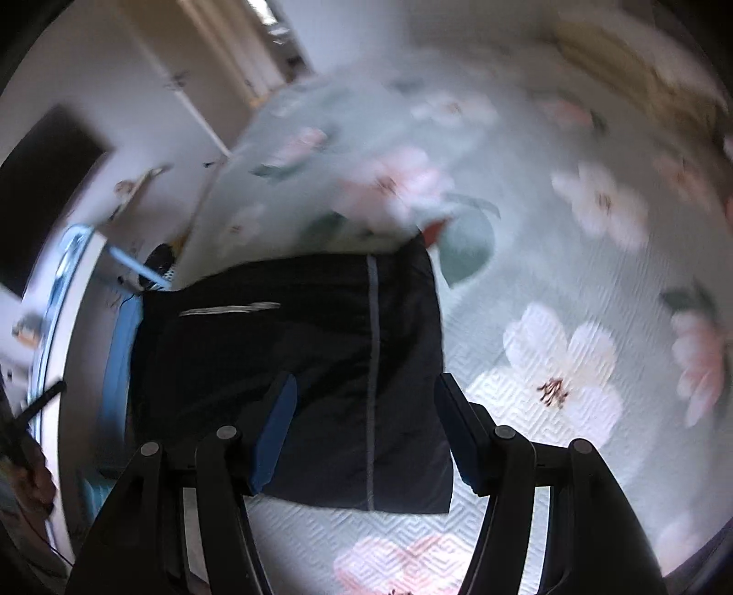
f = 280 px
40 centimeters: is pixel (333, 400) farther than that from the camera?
No

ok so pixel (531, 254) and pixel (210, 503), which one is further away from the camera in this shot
Pixel (531, 254)

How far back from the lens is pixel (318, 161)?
56.8 centimeters

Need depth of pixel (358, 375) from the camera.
24.7 centimeters

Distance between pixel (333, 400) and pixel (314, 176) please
47.7 centimeters

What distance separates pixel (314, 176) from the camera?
54.6 centimeters

